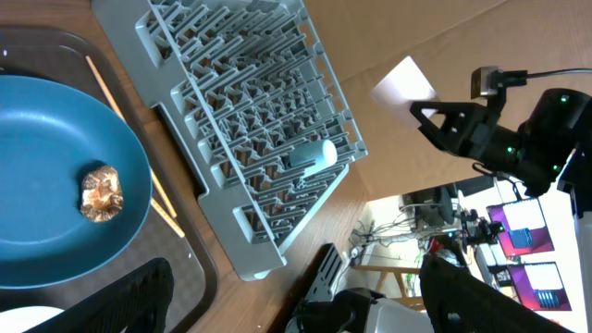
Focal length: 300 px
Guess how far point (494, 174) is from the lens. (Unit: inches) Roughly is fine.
About 16 inches from the camera.

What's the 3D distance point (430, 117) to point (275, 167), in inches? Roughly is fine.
That's roughly 13 inches.

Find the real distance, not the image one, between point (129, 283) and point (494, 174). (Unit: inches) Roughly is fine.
Straight line: 18 inches.

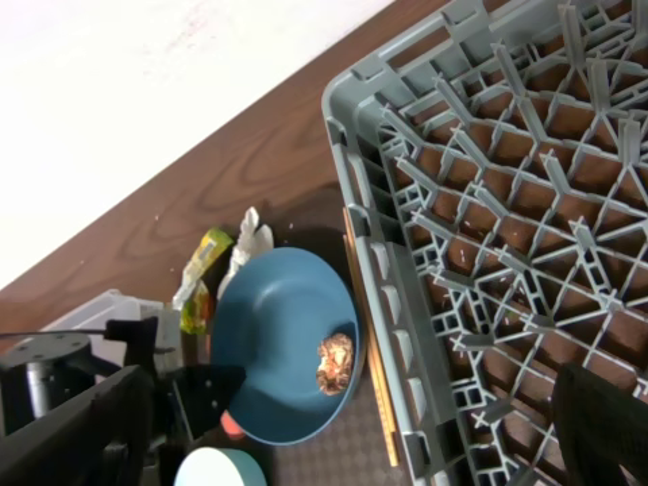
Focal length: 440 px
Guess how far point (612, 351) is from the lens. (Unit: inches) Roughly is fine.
About 13 inches from the camera.

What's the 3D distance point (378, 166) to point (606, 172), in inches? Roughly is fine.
That's roughly 8 inches.

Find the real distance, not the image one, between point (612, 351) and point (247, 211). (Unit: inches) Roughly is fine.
Straight line: 18 inches.

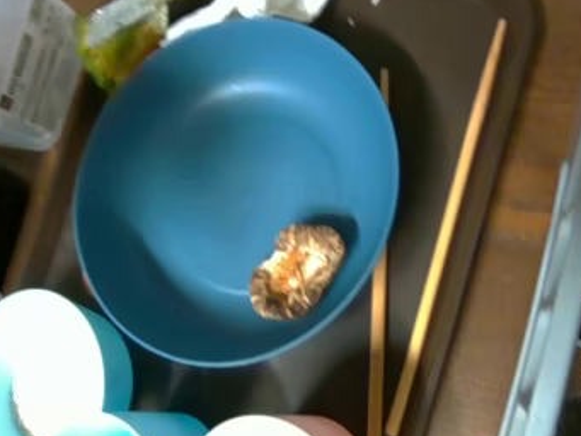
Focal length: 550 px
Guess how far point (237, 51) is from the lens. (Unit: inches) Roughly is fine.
About 13 inches from the camera.

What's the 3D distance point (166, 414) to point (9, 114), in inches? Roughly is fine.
That's roughly 9 inches.

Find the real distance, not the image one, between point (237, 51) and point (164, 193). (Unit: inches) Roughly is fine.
Straight line: 4 inches.

